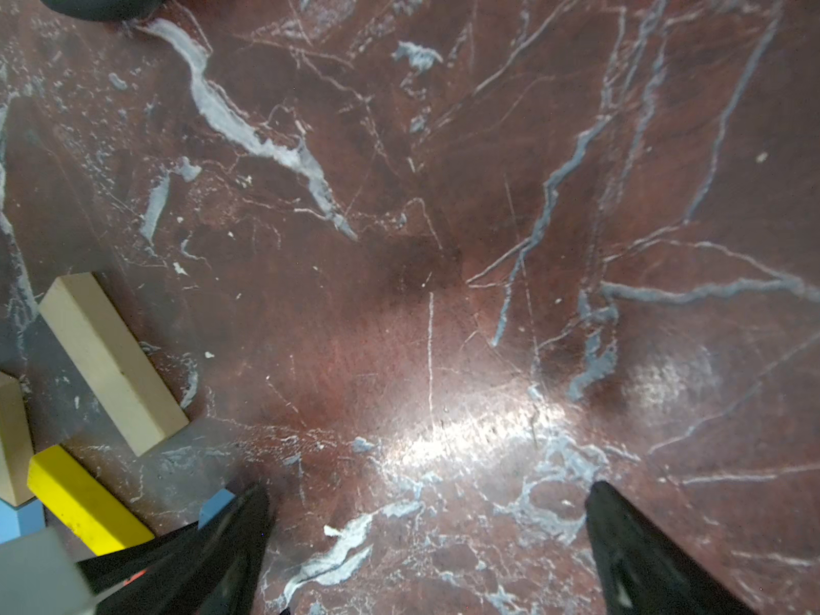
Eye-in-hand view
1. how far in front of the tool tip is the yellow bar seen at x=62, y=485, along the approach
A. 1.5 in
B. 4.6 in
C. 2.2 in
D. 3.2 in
D.
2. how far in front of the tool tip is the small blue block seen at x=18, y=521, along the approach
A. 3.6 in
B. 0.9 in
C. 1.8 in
A.
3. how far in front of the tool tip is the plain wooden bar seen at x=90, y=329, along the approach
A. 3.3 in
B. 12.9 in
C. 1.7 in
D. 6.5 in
A.
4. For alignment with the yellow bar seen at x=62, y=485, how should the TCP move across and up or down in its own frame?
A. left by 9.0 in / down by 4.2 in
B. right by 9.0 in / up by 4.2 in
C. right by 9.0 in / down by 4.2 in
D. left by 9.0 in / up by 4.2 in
A.
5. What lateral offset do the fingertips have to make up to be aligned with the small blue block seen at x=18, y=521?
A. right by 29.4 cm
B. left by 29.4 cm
B.
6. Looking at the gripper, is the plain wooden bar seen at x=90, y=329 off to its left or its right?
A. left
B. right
A.
